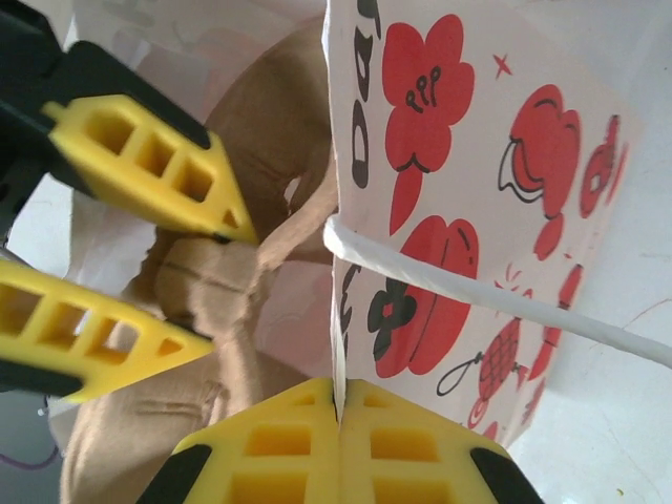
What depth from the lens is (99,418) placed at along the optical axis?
0.459 feet

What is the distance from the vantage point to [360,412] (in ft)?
0.24

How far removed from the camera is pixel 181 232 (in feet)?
0.42

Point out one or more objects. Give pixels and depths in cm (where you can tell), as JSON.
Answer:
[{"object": "bag", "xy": [471, 198]}, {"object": "carrier", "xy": [211, 294], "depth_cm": 11.5}]

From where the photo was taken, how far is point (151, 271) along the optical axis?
132 millimetres

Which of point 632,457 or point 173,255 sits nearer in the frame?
point 173,255

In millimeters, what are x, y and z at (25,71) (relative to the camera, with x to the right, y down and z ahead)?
(-70, -41, 93)

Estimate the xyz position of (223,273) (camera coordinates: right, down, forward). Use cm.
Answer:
(-3.1, 0.6, 11.4)

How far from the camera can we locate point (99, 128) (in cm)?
10.5

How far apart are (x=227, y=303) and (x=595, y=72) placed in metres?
0.35

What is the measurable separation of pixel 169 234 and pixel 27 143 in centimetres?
4.4

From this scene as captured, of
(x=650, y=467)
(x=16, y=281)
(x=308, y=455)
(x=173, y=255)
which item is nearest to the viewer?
(x=308, y=455)

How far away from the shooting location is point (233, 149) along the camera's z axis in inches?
6.45

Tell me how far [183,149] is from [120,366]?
0.06 meters

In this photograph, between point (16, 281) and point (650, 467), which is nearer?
point (16, 281)

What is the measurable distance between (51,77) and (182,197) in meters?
0.04

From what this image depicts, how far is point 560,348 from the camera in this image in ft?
1.06

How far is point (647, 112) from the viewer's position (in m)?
0.31
